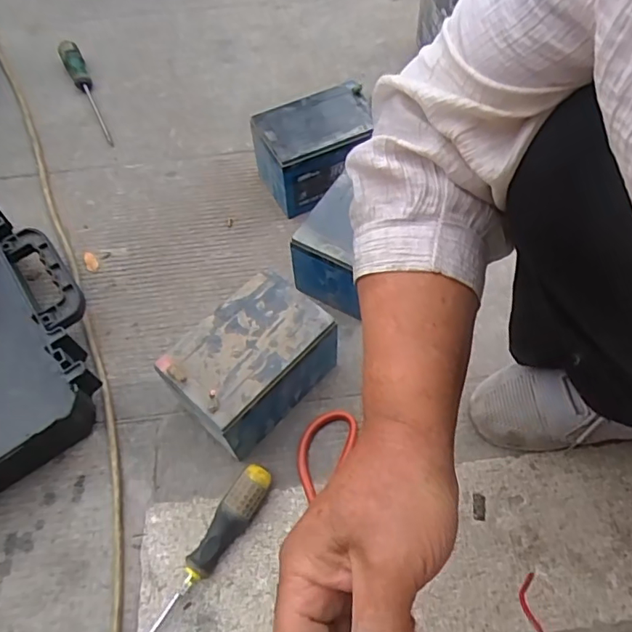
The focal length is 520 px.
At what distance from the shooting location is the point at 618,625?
449 millimetres

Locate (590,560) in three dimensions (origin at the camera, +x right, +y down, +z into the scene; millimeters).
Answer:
(251, 223, 473)

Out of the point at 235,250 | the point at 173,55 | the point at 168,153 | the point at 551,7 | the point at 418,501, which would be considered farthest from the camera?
the point at 173,55

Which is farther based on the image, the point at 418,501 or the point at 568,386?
the point at 568,386

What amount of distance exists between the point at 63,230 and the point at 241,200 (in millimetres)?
242

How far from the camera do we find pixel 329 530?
0.222 meters

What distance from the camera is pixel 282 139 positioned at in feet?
2.100

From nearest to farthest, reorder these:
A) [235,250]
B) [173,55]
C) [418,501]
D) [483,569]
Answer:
[418,501] < [483,569] < [235,250] < [173,55]

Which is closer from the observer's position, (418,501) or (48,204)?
(418,501)

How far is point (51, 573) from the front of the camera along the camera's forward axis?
49.1cm

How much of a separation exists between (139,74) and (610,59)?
0.889 meters

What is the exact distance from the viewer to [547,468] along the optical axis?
0.516 meters

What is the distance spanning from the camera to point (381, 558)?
0.677 feet

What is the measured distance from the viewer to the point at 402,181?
0.278 m

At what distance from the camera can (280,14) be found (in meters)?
0.973

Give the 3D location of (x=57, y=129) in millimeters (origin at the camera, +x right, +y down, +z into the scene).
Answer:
(-405, -292, 812)

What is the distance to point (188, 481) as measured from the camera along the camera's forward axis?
52.6 centimetres

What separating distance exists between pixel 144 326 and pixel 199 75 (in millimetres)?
476

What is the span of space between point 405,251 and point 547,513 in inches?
14.11

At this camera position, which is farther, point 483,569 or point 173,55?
point 173,55

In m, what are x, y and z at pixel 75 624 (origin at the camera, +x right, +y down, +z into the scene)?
(-0.218, 0.279, 0.469)

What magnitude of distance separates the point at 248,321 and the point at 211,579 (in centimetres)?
24.2

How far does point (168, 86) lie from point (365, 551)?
83.7 cm
